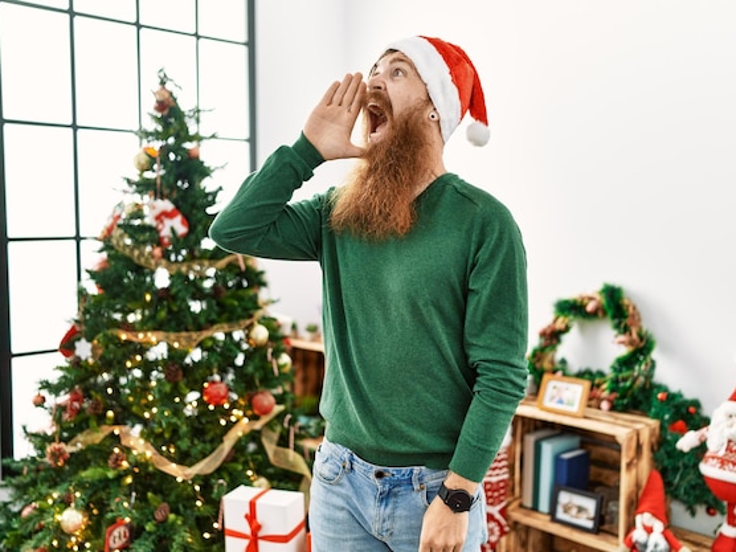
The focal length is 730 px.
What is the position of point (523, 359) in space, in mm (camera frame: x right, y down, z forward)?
(260, 140, 1225)

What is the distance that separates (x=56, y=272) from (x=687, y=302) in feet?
7.36

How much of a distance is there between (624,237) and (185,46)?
193 centimetres

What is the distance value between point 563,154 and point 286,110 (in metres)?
1.32

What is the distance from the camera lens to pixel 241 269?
7.67ft

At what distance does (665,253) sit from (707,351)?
0.34 meters

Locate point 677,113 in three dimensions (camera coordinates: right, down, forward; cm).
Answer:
(100, -53, 235)

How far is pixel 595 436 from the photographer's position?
8.63 feet

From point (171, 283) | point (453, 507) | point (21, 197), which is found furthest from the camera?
point (21, 197)

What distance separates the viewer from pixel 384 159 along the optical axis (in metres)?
1.32

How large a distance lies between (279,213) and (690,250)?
1554 mm

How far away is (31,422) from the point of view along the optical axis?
2653 mm

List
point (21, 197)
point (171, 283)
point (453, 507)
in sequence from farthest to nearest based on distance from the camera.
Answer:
point (21, 197) > point (171, 283) > point (453, 507)

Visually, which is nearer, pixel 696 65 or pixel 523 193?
pixel 696 65

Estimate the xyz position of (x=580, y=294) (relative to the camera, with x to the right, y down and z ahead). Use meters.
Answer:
(0.76, 0.07, 2.61)

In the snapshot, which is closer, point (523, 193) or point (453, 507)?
point (453, 507)

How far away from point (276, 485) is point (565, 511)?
975 mm

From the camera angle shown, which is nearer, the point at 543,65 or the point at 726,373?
the point at 726,373

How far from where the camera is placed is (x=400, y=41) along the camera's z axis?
4.50 feet

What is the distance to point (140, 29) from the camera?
2.95 m

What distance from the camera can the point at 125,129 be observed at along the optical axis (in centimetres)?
292

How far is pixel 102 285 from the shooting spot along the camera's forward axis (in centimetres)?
225

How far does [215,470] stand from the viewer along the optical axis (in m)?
2.25
